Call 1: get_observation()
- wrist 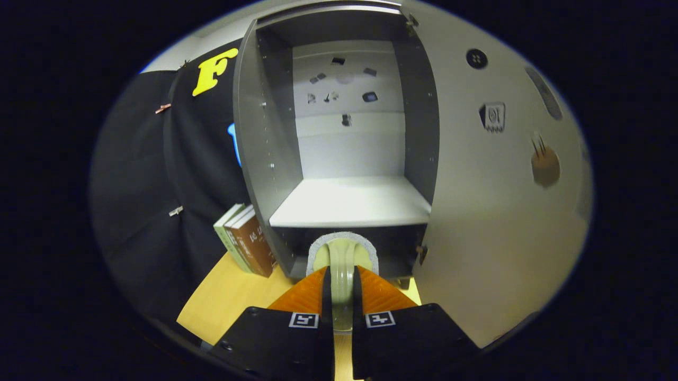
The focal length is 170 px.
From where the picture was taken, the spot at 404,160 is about 54 centimeters away.
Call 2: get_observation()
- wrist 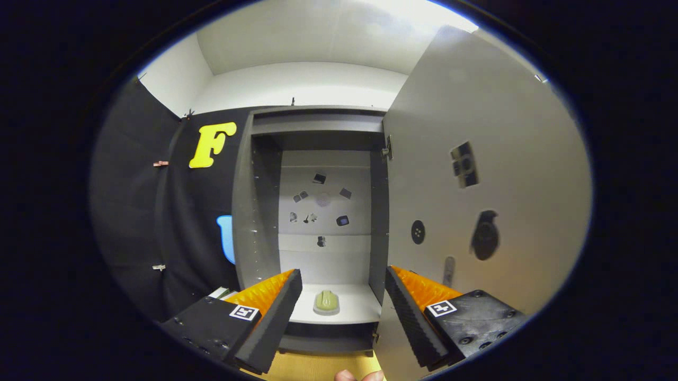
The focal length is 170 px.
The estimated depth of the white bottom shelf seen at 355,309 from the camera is 42 centimeters.
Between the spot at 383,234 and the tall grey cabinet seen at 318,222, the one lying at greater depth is the tall grey cabinet seen at 318,222.
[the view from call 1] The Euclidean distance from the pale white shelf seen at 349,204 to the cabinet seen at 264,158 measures 23 centimeters.
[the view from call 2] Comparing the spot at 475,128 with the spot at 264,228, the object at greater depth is the spot at 264,228.
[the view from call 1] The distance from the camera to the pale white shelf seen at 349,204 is 41 centimeters.
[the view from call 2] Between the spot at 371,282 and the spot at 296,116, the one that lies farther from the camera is the spot at 371,282.
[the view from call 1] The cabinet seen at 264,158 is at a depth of 33 centimeters.
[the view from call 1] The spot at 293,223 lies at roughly 35 centimeters from the camera.
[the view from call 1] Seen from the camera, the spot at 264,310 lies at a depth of 7 centimeters.
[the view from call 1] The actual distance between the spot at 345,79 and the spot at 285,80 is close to 19 centimeters.
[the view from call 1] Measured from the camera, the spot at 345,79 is 43 centimeters away.
